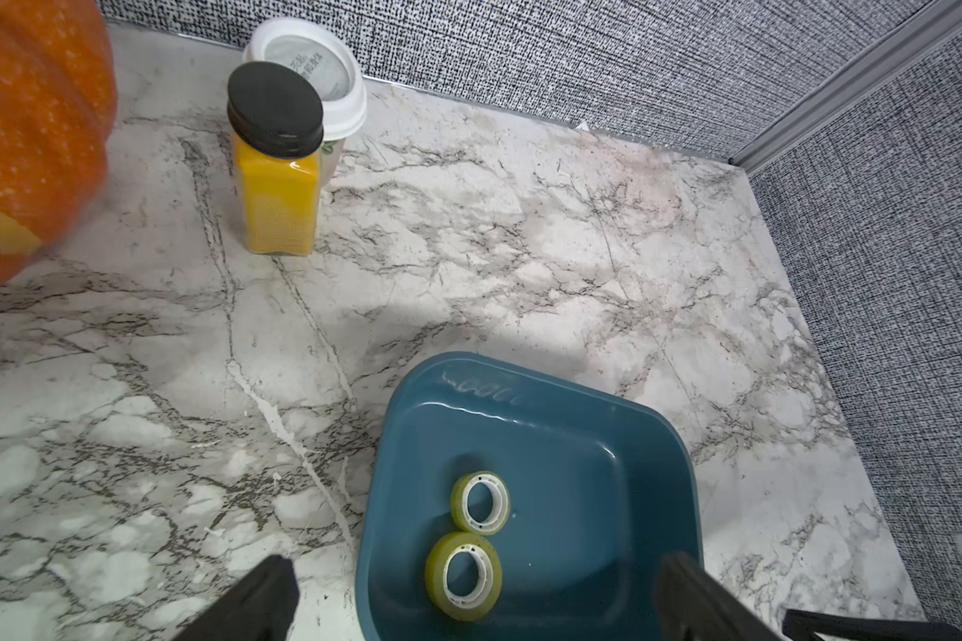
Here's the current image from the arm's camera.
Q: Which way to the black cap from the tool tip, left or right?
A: Left.
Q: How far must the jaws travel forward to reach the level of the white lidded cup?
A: 23 cm.
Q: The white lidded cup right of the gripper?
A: No.
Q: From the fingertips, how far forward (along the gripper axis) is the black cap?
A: 15 cm.
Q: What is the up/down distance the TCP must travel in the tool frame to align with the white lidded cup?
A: 13 cm up.
